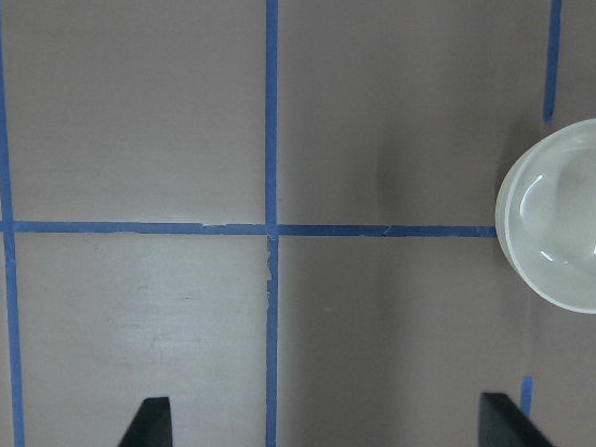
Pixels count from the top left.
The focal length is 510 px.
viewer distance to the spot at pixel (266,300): 47 cm
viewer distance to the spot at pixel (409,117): 44 cm
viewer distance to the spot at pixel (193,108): 44 cm
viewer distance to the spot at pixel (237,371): 48 cm
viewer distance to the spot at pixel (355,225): 46 cm
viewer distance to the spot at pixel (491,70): 44 cm
